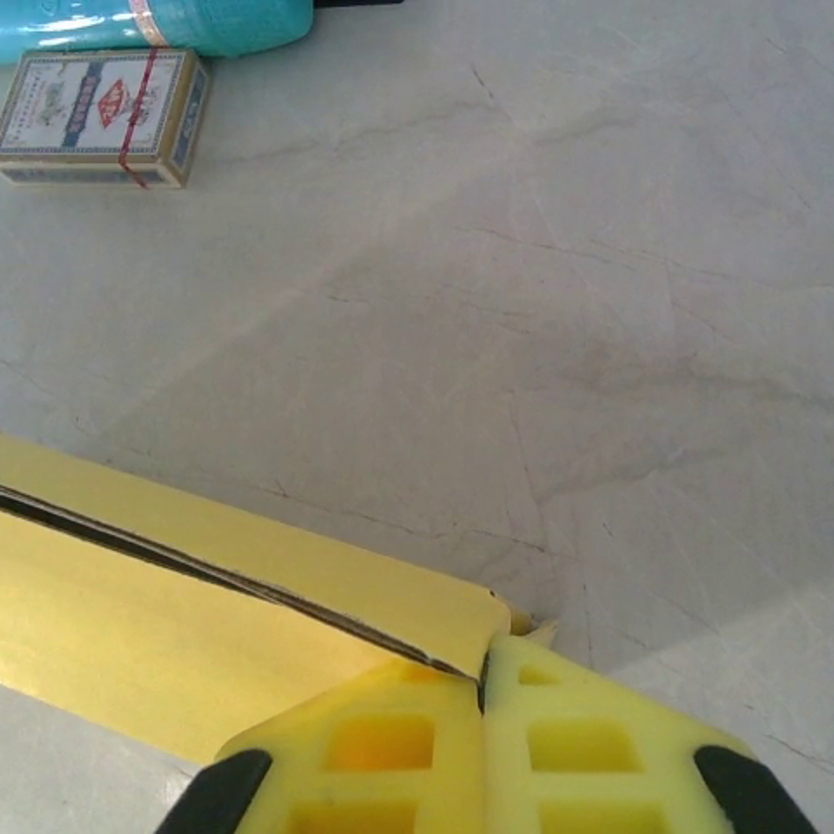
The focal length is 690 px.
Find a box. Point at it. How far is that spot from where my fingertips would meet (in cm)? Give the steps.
Where the fingertips would meet: pixel (480, 676), depth ≈ 9.3 cm
Box: pixel (89, 117), depth ≈ 29.6 cm
Forward = object depth − fingertip depth = 29.6 − 9.3 = 20.3 cm
Right of the fingertips ≈ -16.8 cm
Down from the fingertips ≈ -16.7 cm
Straight-line distance = √(forward² + right² + down²) = √(20.3² + (-16.8)² + (-16.7)²) = 31.2 cm
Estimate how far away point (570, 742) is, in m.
0.072
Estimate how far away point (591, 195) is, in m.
0.269
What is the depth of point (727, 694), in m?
0.213
